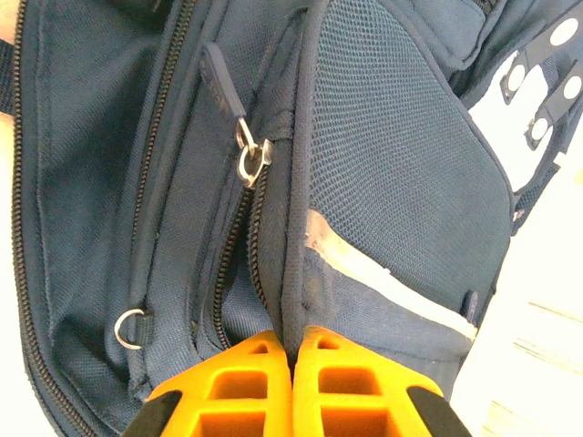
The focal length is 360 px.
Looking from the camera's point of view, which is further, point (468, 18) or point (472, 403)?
point (472, 403)

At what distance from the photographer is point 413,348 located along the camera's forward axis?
190 mm

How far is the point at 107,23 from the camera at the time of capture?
0.12 meters

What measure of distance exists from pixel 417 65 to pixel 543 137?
0.564 feet

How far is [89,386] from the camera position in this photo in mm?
124

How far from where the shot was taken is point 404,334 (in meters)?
0.17

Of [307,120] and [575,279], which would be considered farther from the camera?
[575,279]

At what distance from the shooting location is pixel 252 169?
0.301 feet

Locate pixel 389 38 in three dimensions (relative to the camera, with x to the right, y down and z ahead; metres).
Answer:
(0.035, -0.060, 0.120)

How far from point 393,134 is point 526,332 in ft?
2.01

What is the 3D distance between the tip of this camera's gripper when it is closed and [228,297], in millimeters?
25

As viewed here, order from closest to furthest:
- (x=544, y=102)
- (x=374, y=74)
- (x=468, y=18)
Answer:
(x=374, y=74) < (x=468, y=18) < (x=544, y=102)

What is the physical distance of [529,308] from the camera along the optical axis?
1.924 ft

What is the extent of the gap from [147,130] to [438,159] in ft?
0.43

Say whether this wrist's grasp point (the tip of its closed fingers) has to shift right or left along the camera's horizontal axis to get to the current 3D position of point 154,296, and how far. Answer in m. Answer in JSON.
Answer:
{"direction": "left", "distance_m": 0.043}

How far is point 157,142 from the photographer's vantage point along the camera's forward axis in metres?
0.11

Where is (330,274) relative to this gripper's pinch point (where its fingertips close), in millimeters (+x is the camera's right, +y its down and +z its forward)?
(13, -15, 22)

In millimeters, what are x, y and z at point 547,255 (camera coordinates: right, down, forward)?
(433, 65, 584)

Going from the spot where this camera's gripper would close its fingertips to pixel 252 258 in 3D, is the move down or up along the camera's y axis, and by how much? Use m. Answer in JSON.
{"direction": "up", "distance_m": 0.024}

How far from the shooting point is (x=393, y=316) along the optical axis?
0.16m

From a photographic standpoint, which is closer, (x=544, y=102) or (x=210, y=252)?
(x=210, y=252)

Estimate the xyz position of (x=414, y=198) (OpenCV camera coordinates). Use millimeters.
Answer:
(57, -8, 159)

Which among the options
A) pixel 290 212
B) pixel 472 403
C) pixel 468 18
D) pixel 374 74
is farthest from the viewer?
pixel 472 403

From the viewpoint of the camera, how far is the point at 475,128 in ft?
0.62

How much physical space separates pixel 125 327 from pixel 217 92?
3.20 inches

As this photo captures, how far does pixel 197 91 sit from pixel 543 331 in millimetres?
676

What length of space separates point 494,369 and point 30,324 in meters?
0.62
